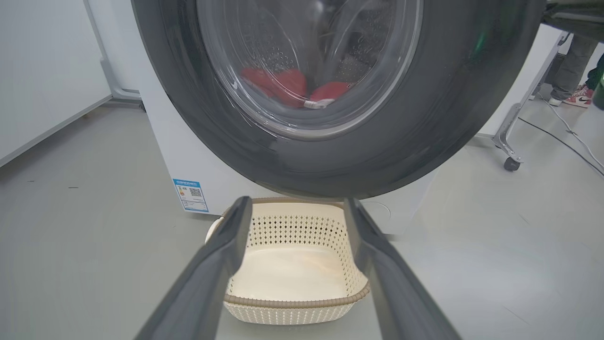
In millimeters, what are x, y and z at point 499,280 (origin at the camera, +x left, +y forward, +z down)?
(-485, 552, 245)

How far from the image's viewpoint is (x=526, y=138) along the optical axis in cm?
122.5

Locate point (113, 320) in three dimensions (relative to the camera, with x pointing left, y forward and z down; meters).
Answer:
(0.364, 0.422, 0.266)

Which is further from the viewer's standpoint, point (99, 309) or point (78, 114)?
point (78, 114)

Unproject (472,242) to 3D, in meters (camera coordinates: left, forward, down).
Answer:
(-0.479, 0.644, 0.171)

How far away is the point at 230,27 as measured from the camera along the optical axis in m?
0.368

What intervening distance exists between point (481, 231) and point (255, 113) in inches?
28.54

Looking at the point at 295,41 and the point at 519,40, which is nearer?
the point at 519,40

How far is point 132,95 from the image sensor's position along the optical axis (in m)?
1.084

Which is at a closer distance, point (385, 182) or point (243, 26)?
point (385, 182)

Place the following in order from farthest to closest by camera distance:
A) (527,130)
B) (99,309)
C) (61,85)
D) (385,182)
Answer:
(527,130), (61,85), (99,309), (385,182)

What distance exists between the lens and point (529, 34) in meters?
0.185

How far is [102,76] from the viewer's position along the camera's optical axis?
0.983m

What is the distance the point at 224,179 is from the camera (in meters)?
0.527

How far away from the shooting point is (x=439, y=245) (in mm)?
625

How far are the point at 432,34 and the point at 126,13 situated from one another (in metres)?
0.444

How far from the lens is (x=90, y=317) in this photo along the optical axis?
0.421 meters

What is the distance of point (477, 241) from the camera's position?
64.5 centimetres

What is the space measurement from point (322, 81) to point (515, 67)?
0.972ft

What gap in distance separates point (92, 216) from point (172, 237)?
0.251 metres

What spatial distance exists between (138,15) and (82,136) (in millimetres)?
897

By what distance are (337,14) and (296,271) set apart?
0.508 m

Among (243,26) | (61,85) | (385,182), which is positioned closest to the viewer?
(385,182)
